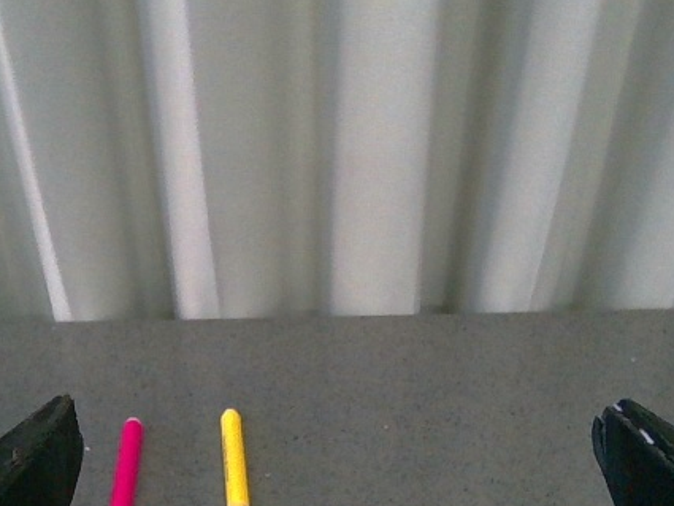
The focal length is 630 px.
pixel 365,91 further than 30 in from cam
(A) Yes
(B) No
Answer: (B)
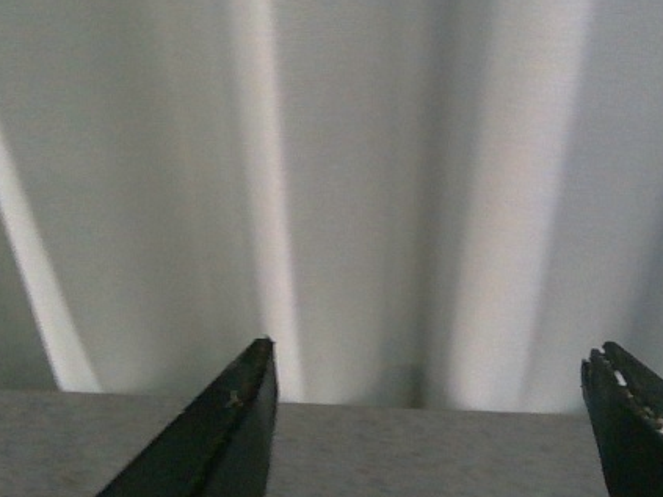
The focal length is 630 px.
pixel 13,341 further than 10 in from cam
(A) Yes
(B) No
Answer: (A)
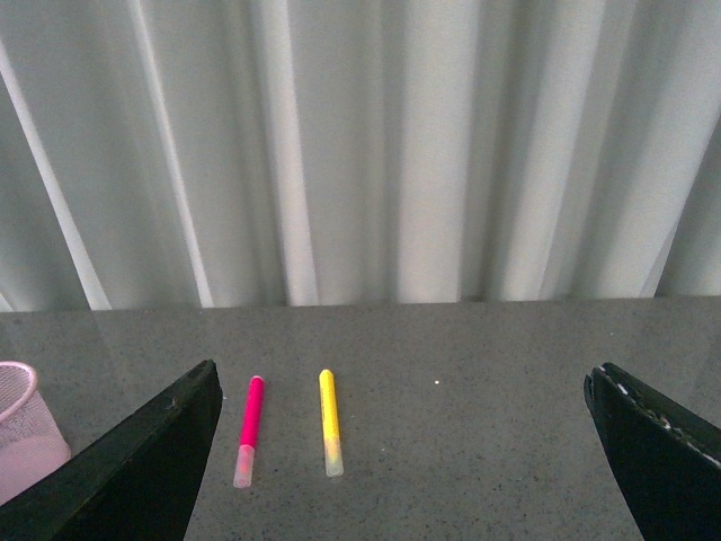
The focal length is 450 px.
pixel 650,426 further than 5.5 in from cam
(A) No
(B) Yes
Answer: (A)
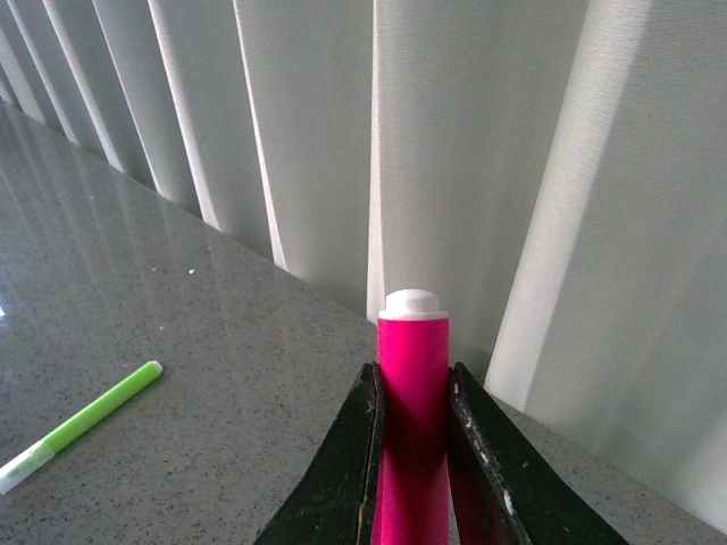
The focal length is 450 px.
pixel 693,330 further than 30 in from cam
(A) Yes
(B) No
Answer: (B)
